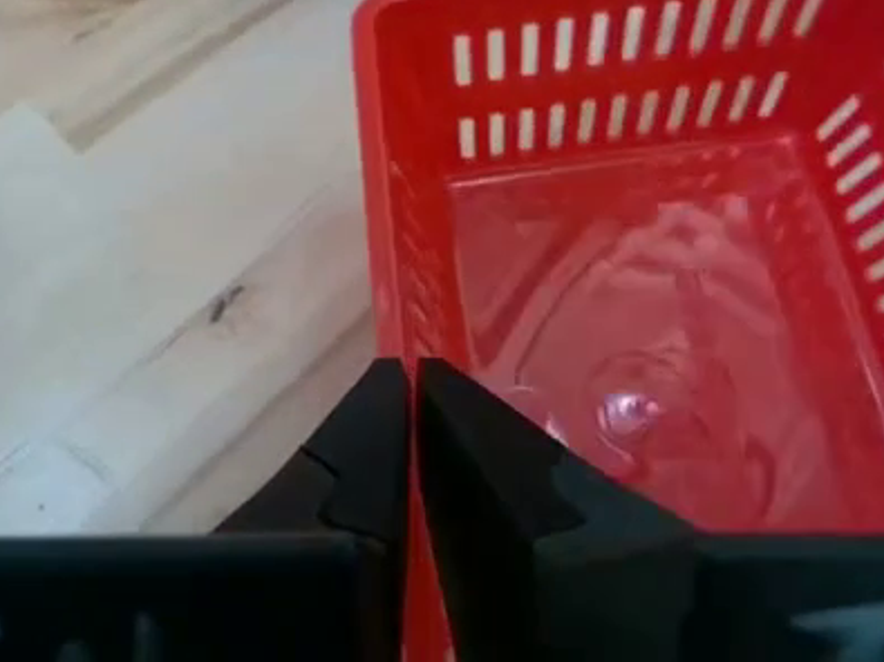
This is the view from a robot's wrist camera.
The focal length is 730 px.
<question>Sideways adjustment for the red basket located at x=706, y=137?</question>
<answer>6.8 centimetres right</answer>
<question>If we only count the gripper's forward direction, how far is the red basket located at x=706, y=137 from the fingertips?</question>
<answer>About 5.9 centimetres</answer>
